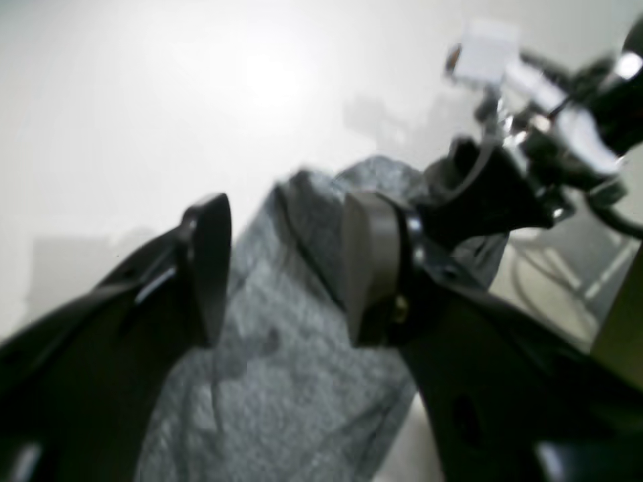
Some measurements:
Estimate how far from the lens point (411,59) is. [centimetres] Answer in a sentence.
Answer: In this image, the depth of point (411,59) is roughly 34.4 cm.
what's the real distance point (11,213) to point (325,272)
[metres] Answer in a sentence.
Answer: The distance of point (11,213) from point (325,272) is about 0.227 m.
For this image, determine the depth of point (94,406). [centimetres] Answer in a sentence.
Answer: In camera coordinates, point (94,406) has a depth of 6.1 cm.
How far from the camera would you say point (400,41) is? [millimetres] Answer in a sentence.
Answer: In camera coordinates, point (400,41) has a depth of 347 mm.
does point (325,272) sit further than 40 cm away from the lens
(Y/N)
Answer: N
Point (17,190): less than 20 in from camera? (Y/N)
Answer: Y
